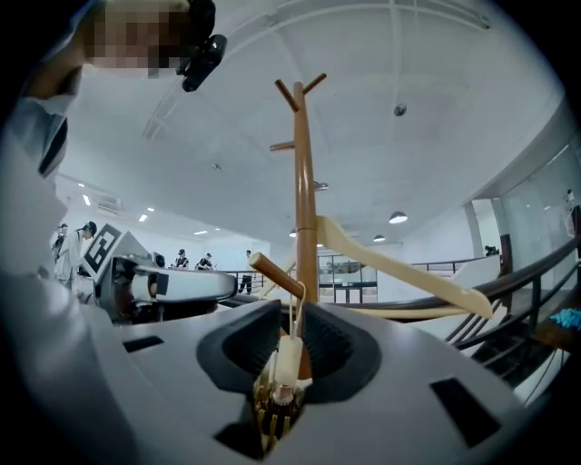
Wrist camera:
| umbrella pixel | Not found |
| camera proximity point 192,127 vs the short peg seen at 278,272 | The short peg seen at 278,272 |
